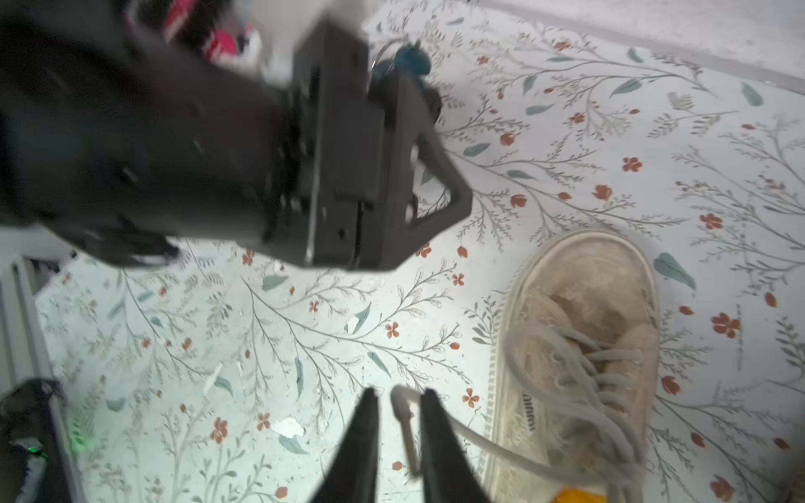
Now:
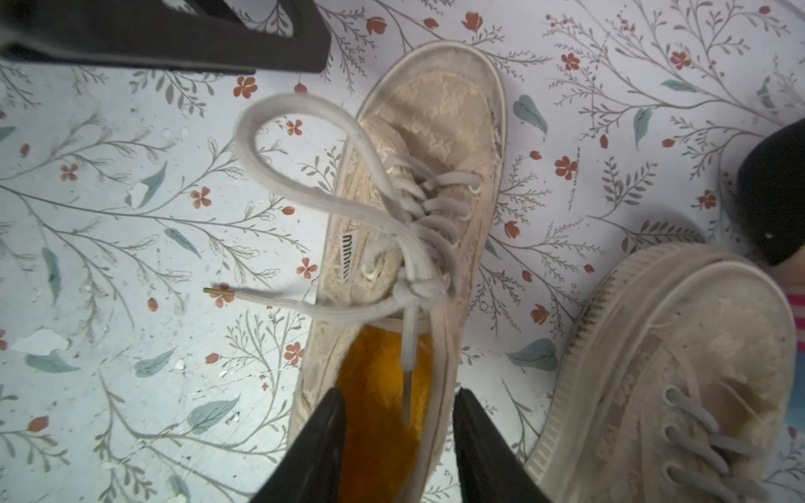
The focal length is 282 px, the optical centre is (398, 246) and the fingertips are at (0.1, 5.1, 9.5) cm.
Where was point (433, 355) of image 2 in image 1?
out of view
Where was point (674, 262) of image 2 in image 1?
out of view
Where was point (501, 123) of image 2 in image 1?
[652, 298]
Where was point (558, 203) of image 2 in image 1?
[724, 363]
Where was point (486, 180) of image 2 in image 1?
[646, 351]
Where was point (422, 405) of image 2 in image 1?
out of view
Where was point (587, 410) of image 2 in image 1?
out of view
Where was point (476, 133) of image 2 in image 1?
[630, 307]
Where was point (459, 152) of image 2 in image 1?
[613, 320]
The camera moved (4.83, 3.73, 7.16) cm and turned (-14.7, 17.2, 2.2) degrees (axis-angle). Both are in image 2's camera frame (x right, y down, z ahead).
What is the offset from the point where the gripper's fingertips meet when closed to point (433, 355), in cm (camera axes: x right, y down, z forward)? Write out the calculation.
Same point in image 1: out of view, so can't triangulate
Depth by eye ~ 10.2 cm
Right of the camera ~ 1.2 cm
Down from the camera ~ 3.7 cm
Offset = (right, down, depth) - fingertips = (1.2, 3.7, 10.2) - (0.1, 5.1, 9.5) = (1.1, -1.4, 0.7) cm
Is that point where the fingertips would close? maybe
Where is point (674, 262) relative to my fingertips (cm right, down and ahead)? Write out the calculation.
Same point in image 1: out of view, so can't triangulate
Depth by eye ~ 15.7 cm
Right of the camera = (x - centre x) * depth / focal length = (674 - 398) * 15.7 / 282 = 15.4 cm
Down from the camera = (y - centre y) * depth / focal length = (262 - 246) * 15.7 / 282 = 0.9 cm
Offset = (right, down, depth) - fingertips = (15.4, 0.9, 15.7) - (0.1, 5.1, 9.5) = (15.3, -4.2, 6.2) cm
Is that point where the fingertips would close? no
